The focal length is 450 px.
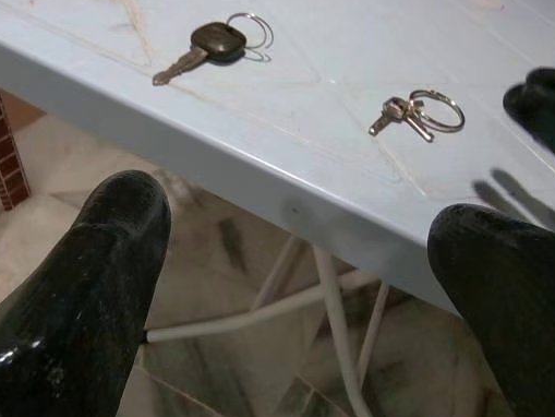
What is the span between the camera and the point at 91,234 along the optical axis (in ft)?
0.235

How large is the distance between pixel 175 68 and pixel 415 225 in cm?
17.0

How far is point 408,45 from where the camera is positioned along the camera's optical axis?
0.362 meters

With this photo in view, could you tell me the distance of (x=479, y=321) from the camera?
86 millimetres

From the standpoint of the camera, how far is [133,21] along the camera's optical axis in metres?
0.299

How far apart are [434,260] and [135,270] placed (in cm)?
6.6

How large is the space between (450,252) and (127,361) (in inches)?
2.68

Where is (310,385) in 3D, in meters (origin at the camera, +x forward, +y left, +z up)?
(0.875, -0.062, -0.343)

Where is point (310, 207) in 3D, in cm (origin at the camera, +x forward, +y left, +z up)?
(23.8, -1.7, 0.0)

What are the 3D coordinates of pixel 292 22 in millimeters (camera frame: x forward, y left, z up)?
(344, -12, 148)

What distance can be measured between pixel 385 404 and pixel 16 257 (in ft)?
2.621

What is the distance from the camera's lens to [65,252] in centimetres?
6.7

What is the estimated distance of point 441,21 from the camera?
412 millimetres

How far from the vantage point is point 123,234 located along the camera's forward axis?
75 millimetres

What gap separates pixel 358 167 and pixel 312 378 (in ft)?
2.396

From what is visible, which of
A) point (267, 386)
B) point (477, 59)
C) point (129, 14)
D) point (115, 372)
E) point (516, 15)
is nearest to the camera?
point (115, 372)

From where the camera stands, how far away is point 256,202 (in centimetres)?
25.2

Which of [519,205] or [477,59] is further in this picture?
[477,59]

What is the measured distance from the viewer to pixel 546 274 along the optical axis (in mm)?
68

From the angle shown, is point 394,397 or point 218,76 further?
point 394,397

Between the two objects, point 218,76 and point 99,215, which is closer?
point 99,215

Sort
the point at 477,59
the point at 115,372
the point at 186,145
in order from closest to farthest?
the point at 115,372 < the point at 186,145 < the point at 477,59
